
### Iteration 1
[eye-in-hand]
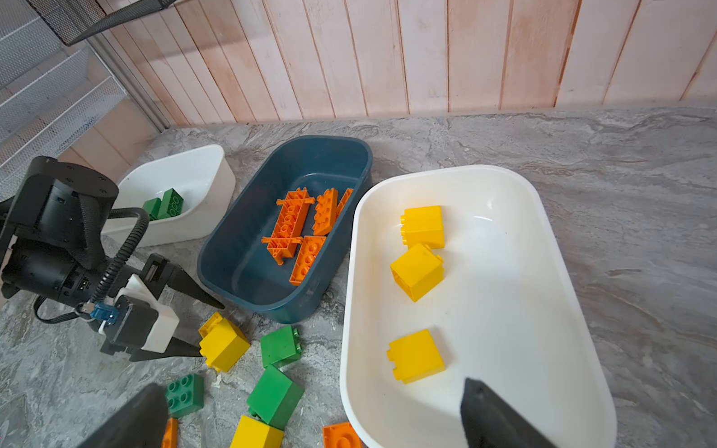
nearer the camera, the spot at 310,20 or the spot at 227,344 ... spot at 227,344
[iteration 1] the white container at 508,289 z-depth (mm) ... 313

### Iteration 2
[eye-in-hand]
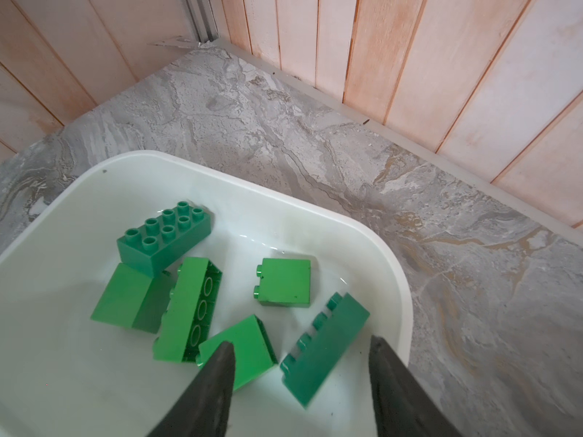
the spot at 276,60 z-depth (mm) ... 375
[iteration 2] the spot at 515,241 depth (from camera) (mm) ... 207
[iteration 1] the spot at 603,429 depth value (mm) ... 193
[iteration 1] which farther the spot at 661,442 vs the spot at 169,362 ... spot at 169,362
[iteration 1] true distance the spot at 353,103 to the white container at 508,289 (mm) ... 408
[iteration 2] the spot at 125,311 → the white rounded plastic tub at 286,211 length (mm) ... 126
